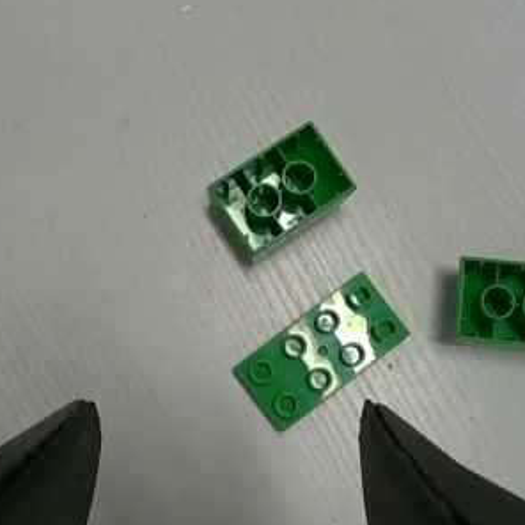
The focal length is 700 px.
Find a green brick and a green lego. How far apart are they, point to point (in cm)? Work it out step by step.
Green brick: at (346, 332), depth ≈ 27.0 cm
Green lego: at (515, 304), depth ≈ 26.0 cm
Difference in the image plane ≈ 6.3 cm
Depth difference = 27.0 - 26.0 = 1.0 cm
Straight-line distance = √(difference in the image plane² + depth difference²) = √(6.3² + 1.0²) = 6.4 cm
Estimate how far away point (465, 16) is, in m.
0.29
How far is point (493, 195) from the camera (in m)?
0.28
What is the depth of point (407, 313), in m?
0.28
